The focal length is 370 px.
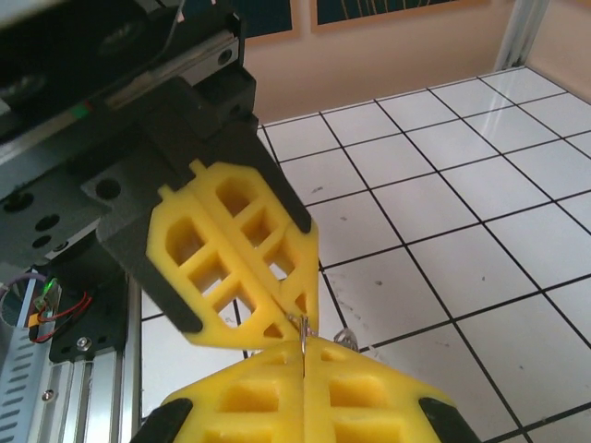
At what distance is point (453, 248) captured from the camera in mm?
408

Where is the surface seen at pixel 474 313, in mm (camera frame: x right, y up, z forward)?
(175, -86, 355)

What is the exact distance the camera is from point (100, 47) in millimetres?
76

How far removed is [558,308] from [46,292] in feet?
1.744

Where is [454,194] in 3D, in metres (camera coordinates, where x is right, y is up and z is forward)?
(0.204, 0.040, 0.465)

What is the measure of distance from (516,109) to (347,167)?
305mm

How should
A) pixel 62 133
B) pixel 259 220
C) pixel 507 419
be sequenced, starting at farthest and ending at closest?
pixel 507 419 > pixel 259 220 > pixel 62 133

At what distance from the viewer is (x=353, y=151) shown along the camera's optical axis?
539mm

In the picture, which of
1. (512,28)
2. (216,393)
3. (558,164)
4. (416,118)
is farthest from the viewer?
(512,28)

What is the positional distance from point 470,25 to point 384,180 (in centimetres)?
40.1

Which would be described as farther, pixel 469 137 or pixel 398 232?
pixel 469 137

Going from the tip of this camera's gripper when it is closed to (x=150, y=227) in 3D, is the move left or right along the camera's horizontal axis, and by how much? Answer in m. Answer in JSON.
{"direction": "left", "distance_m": 0.040}

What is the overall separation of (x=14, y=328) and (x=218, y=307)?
1.321ft

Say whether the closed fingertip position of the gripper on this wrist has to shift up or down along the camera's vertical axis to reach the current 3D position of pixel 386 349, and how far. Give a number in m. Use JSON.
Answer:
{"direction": "down", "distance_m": 0.081}

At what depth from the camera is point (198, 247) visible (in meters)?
0.111

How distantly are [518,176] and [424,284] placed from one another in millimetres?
224

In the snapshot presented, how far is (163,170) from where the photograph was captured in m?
0.099

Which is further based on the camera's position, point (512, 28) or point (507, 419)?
point (512, 28)

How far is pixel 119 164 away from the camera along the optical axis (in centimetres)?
9.7

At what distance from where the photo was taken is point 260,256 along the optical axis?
10.6 cm

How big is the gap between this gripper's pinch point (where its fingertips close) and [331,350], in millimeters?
14

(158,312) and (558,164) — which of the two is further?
(558,164)

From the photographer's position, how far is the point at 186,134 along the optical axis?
10.1 cm

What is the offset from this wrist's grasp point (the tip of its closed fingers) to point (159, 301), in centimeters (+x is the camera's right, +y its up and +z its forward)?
(-3.8, 1.5, 0.2)

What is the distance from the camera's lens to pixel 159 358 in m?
0.350

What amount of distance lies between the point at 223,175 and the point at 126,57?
0.121ft

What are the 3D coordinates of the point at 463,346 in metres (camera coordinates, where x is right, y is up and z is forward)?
(0.155, -0.112, 0.334)
